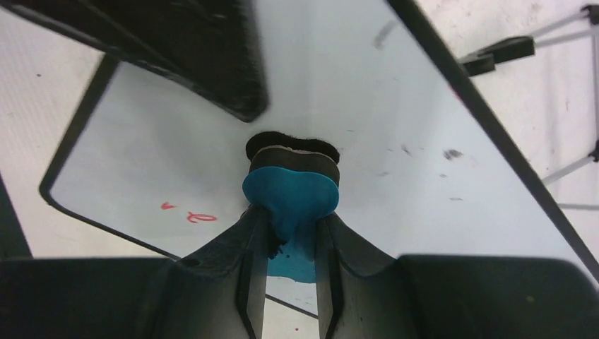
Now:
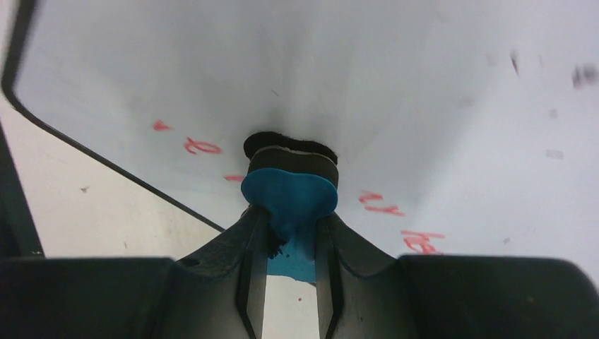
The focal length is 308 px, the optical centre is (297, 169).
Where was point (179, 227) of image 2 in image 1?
hidden
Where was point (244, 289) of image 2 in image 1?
on the gripper
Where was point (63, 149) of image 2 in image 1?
[72, 229]
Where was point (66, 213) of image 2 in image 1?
hidden
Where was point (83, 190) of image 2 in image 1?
hidden
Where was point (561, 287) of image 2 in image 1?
on the gripper
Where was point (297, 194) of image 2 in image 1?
moved
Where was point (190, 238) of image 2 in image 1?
hidden
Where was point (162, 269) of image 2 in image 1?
on the gripper
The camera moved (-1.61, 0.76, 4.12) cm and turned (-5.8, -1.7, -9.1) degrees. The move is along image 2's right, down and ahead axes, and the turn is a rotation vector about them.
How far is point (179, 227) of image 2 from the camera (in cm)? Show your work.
In image 1: hidden, so can't triangulate
Depth ≈ 22.8 cm
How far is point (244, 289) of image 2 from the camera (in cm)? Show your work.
In image 1: it moves with the camera, so can't triangulate
Depth ≈ 7.5 cm
